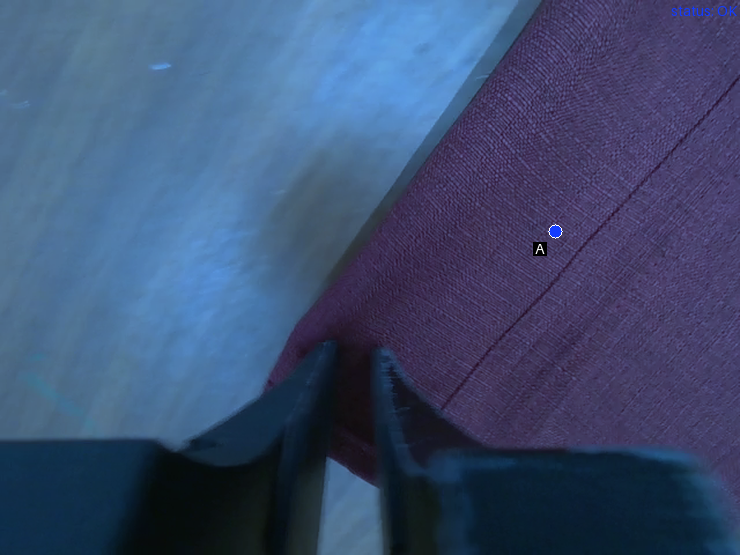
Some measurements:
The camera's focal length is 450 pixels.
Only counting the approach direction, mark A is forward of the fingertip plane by 26 mm.
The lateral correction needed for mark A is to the right.
